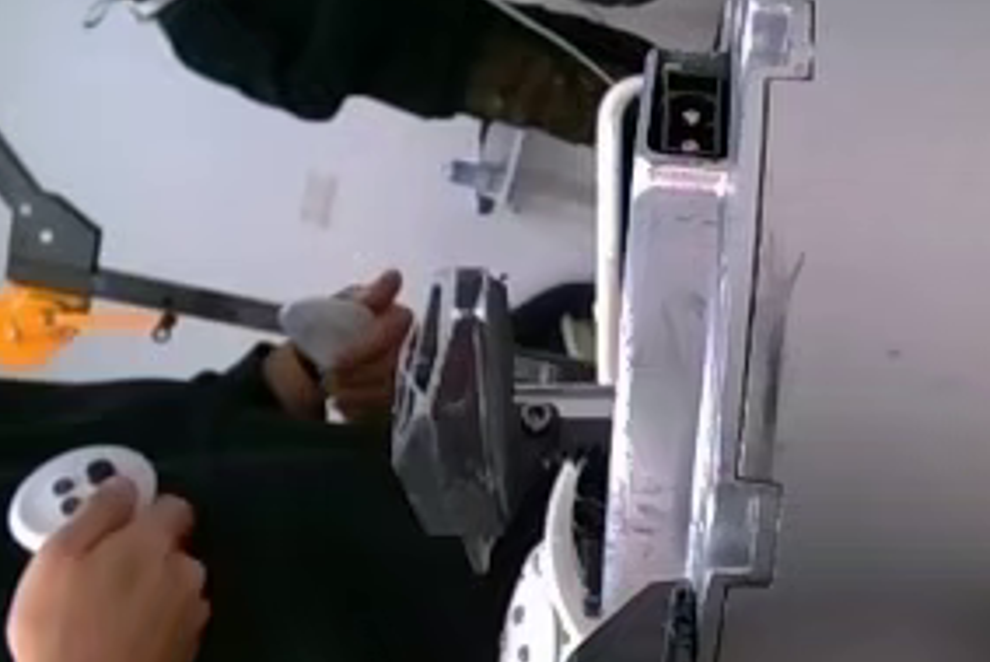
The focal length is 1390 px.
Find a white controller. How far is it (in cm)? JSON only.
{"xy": [78, 502], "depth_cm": 68.5}
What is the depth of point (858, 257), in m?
0.088
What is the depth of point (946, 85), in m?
0.094
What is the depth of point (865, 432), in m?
0.087
